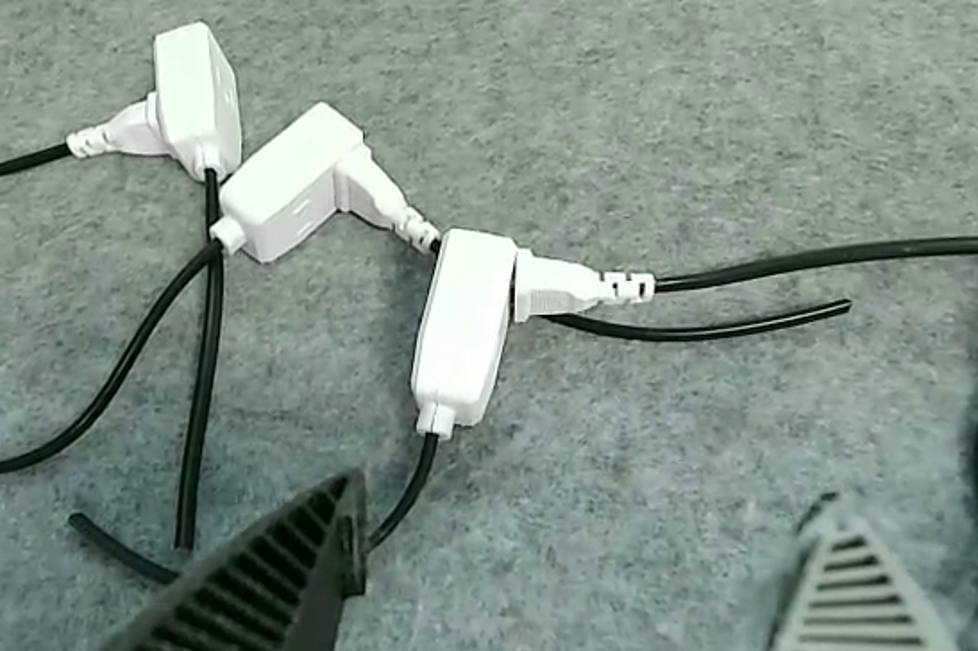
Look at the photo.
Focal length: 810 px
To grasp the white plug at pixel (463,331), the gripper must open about two centimetres.
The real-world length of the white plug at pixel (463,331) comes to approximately six centimetres.
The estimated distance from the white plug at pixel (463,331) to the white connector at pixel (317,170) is eight centimetres.
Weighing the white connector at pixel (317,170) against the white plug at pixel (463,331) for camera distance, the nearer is the white plug.
